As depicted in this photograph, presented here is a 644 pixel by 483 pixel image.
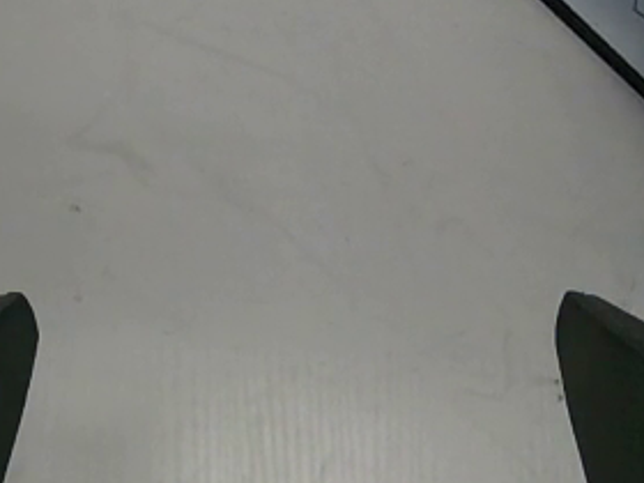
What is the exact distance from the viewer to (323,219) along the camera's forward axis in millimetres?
361

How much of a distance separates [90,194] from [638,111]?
25.4 cm

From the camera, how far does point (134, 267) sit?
0.33 m

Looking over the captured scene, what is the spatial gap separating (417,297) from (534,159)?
0.282ft

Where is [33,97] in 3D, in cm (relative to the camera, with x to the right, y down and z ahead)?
(-10.8, -5.4, 33.5)

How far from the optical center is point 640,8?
17.35 inches

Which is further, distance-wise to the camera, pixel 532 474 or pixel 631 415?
pixel 532 474

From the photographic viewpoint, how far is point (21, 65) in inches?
13.23

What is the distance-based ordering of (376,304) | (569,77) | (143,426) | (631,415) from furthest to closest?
1. (569,77)
2. (376,304)
3. (143,426)
4. (631,415)

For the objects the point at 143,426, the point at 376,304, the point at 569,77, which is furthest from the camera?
the point at 569,77

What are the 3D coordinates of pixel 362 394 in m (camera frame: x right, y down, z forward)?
(0.015, 0.059, 0.351)

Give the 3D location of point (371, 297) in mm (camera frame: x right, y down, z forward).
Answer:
(19, 22, 360)

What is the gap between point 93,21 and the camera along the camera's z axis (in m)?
0.35

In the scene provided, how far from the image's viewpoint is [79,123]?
338 millimetres

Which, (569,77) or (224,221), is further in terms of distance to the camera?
(569,77)

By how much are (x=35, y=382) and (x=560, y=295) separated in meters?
0.21

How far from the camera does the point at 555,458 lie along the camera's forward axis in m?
0.37

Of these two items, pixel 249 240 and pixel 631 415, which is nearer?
pixel 631 415

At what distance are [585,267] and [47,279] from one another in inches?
8.82

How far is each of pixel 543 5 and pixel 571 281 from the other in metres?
0.13

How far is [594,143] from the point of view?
409 mm

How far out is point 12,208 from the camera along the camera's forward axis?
0.32 m

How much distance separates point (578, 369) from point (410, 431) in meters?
0.22
